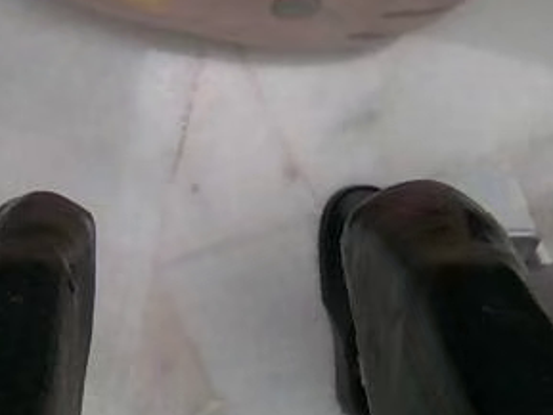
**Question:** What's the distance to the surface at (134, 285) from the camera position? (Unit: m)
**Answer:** Somewhere near 0.599 metres.

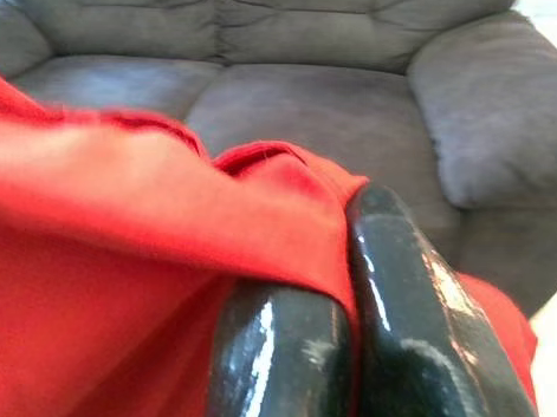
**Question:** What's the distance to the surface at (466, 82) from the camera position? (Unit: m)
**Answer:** Somewhere near 0.866 metres.

